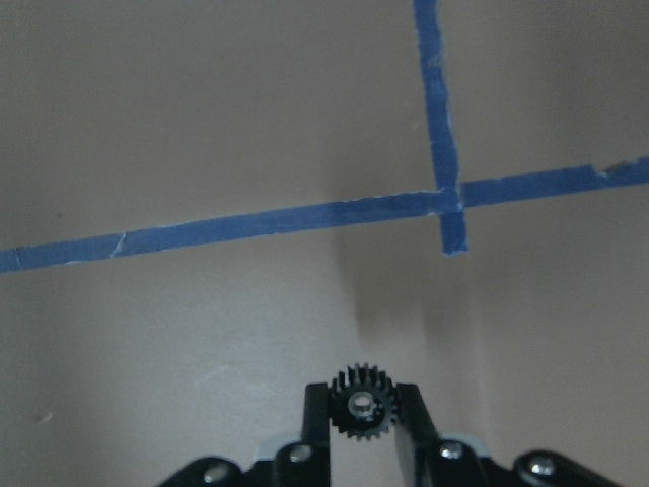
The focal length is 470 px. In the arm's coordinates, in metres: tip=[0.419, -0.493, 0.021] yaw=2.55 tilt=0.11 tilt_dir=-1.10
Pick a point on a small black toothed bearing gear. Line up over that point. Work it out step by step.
Small black toothed bearing gear: pixel (363, 406)
Spot straight below the gripper: (361, 413)
Error right in the picture: about 0.001 m
Error up in the picture: about 0.006 m
Picture right, in the arm's axes = (cos(yaw), sin(yaw)) = (cos(2.55), sin(2.55)) = (-0.830, 0.558)
Picture up, in the arm's axes = (-sin(yaw), cos(yaw)) = (-0.558, -0.830)
Move = error right * picture right + error up * picture up = 0.001 * (-0.830, 0.558) + 0.006 * (-0.558, -0.830) = (-0.004, -0.004) m
Goal = tip + move = (0.419, -0.493) + (-0.004, -0.004) = (0.415, -0.497) m
Distance to move = sqrt((-0.004)^2 + (-0.004)^2) = 0.006 m
Lined up before the move (within 0.02 m)? 0.006 < 0.02, so yes
